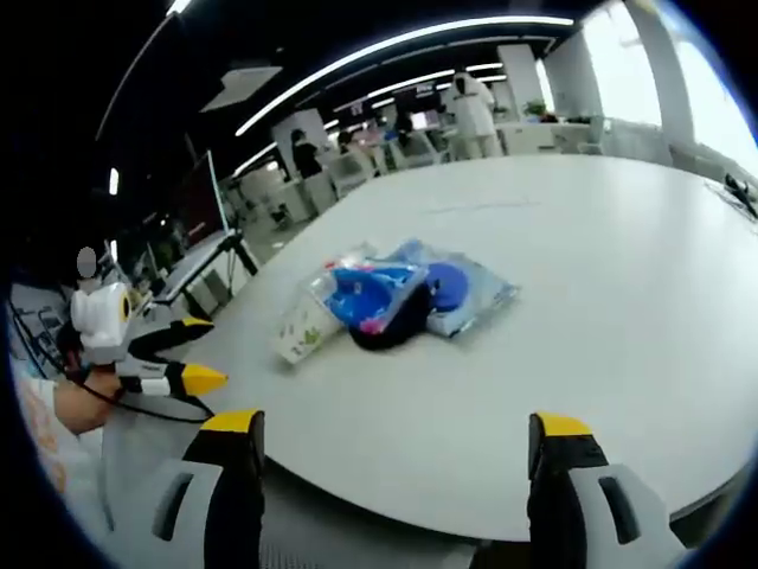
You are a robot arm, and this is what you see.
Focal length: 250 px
The span of the paper cup from edge to edge is 5.8 centimeters.
In camera coordinates, the paper cup has a depth of 29.0 centimeters.
